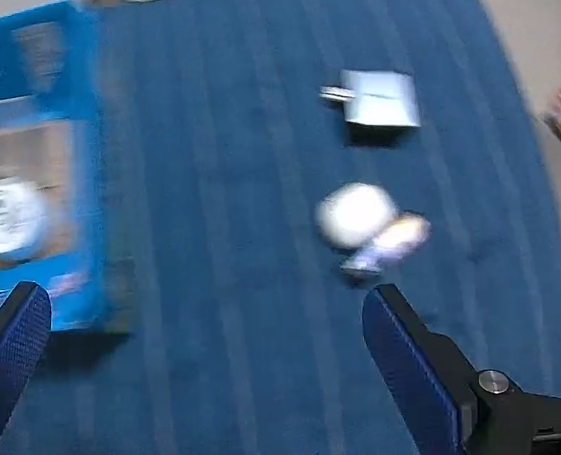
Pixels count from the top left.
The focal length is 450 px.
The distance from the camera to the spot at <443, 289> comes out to 357 mm.
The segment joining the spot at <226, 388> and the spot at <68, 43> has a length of 309 mm.
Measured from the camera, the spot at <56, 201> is 354 mm away.
